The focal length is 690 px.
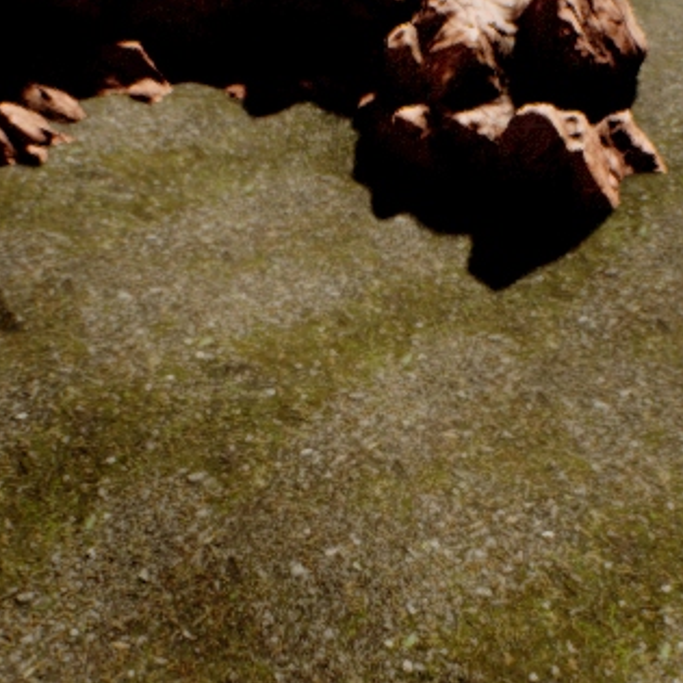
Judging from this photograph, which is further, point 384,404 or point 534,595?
point 384,404

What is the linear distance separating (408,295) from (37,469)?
12.1ft

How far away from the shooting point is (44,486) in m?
5.69

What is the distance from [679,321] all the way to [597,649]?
336 cm

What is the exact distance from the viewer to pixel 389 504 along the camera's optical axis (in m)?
5.31

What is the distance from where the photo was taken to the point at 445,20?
27.4 feet

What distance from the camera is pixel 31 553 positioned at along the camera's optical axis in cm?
543

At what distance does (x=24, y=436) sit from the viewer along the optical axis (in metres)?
5.94

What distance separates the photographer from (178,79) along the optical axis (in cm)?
962

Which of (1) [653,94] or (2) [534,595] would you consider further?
(1) [653,94]

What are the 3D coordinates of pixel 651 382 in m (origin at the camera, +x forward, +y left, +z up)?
(6.09, -2.82, -0.39)

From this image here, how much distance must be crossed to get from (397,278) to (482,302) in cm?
91

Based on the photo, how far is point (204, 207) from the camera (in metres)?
8.02

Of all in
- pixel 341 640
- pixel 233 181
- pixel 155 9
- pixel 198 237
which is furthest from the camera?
pixel 155 9

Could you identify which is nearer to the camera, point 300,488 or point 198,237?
point 300,488

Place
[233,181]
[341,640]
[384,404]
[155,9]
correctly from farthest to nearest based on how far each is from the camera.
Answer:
[155,9] > [233,181] > [384,404] > [341,640]

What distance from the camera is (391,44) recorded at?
8.46 m

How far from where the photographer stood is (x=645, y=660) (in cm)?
449

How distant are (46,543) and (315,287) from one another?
133 inches

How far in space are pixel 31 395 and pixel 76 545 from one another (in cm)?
145

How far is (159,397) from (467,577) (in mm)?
2995

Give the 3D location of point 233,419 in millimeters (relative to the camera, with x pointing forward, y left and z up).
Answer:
(5870, 892, -684)

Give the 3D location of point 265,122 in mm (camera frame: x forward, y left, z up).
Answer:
(9222, 912, 2681)
